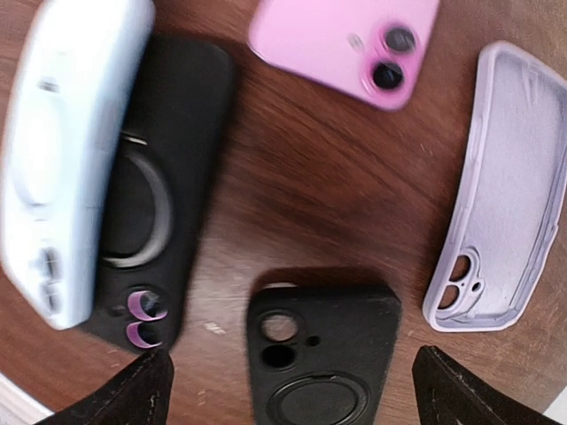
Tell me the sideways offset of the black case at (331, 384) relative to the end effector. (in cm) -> right by 2.1 cm
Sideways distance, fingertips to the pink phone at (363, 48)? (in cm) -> right by 2.9 cm
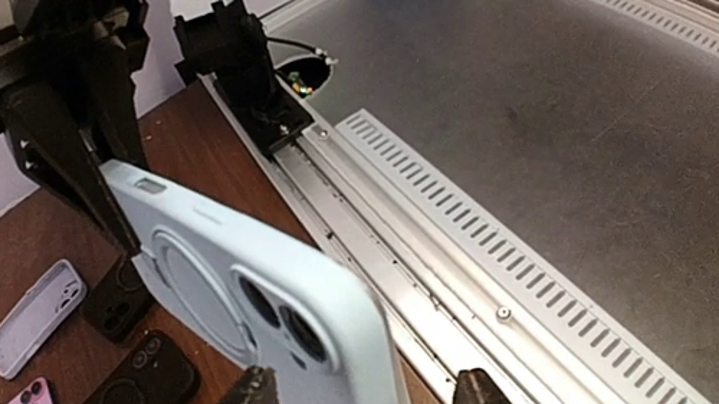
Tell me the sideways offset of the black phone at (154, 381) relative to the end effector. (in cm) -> left by 17.5 cm
